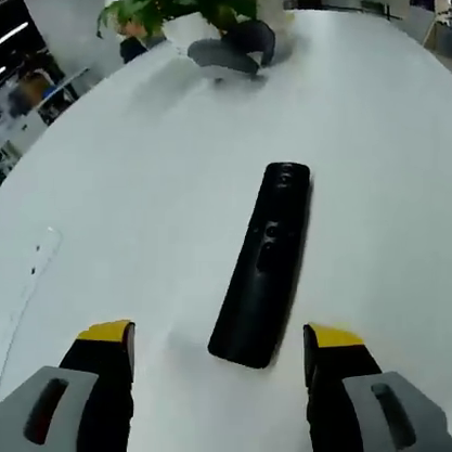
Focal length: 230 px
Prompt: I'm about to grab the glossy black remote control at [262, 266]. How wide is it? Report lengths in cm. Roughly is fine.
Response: about 4 cm

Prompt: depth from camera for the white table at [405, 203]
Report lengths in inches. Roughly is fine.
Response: about 6 in

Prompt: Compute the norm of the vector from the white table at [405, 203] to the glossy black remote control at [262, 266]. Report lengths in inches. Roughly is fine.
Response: about 5 in

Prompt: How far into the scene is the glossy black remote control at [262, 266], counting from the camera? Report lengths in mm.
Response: about 145 mm

